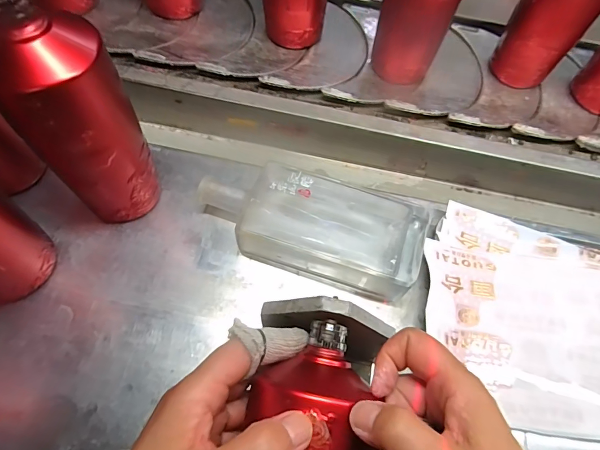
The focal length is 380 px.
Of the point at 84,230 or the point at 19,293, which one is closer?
the point at 19,293

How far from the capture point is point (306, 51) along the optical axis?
50.6 centimetres

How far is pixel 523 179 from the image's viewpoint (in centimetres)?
43.6

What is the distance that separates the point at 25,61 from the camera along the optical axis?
261 mm

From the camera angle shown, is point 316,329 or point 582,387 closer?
point 316,329

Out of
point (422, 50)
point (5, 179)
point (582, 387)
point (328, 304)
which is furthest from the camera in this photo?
point (422, 50)

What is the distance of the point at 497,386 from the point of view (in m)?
0.340

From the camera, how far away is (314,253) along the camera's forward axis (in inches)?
13.83

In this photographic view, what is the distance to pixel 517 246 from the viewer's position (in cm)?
40.2

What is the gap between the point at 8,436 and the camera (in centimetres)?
31.1

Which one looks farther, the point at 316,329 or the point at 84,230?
the point at 84,230

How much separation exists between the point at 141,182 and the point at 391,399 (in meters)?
0.290

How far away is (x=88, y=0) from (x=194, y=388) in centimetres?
54.0

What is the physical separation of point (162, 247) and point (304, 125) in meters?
0.208

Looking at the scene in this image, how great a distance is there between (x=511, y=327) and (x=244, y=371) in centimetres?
27.4

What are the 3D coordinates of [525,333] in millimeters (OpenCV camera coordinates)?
(218, 105, 361)

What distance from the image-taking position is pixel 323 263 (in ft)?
1.190

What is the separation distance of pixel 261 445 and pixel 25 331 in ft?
0.942

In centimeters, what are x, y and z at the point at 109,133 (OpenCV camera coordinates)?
(-14.9, -7.2, 30.7)

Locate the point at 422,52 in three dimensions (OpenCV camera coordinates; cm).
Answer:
(14.7, -20.5, 45.0)

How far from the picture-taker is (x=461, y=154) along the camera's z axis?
435mm

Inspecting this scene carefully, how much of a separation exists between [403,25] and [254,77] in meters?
0.183

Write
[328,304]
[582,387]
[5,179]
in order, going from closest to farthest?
[328,304], [582,387], [5,179]
